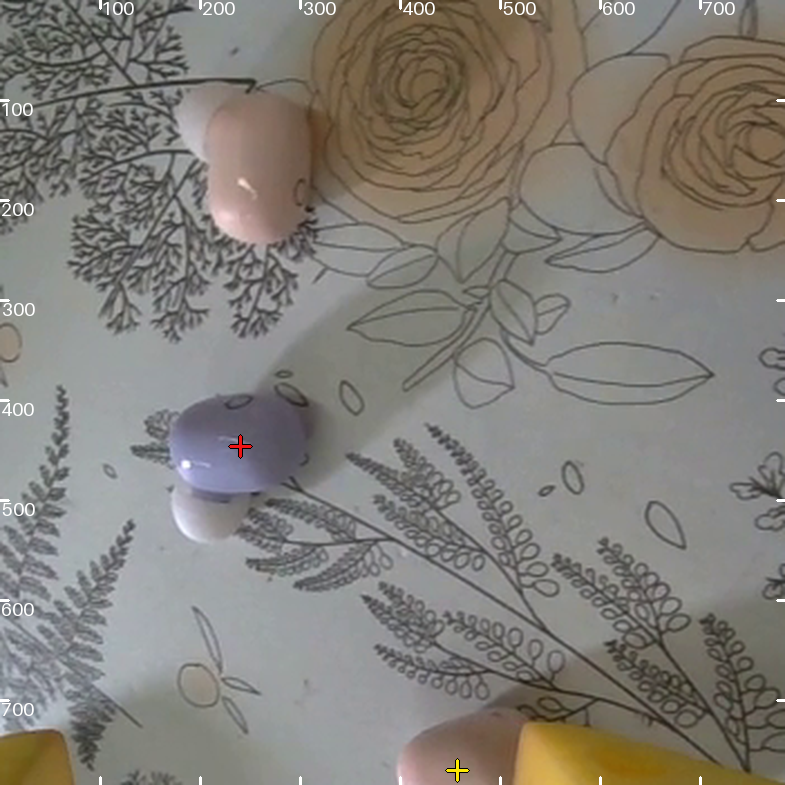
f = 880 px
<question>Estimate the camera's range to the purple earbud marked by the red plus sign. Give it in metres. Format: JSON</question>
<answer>{"value_m": 0.129}</answer>
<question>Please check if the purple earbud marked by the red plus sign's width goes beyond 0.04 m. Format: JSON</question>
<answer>{"value": false}</answer>
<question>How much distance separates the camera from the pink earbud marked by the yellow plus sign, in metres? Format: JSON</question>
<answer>{"value_m": 0.121}</answer>
